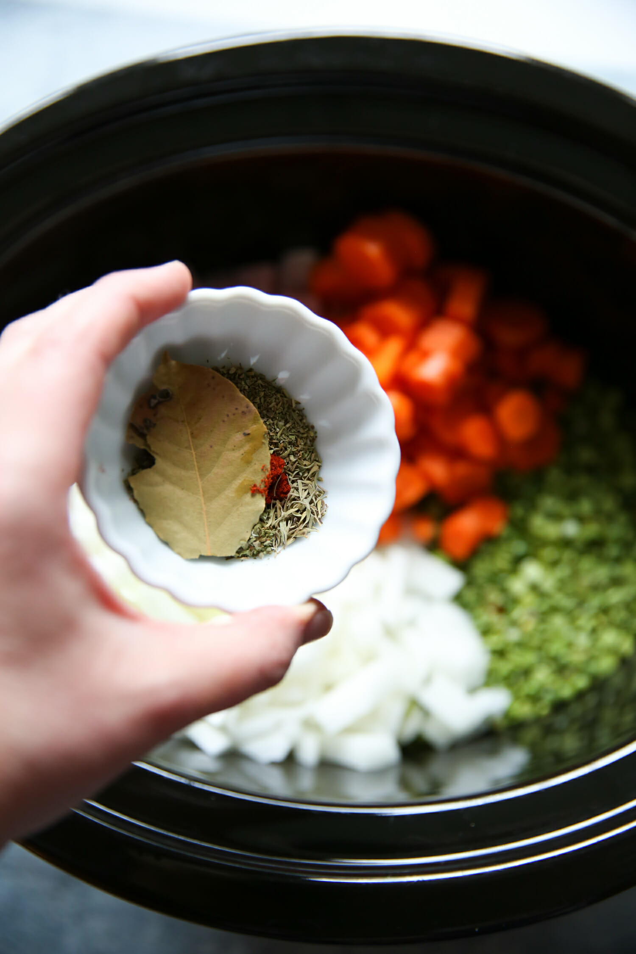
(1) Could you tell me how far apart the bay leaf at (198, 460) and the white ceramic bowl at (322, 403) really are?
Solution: Just about 3.9 centimetres.
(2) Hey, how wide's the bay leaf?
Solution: I'd estimate 3.6 centimetres.
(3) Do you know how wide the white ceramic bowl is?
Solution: roughly 8.1 centimetres
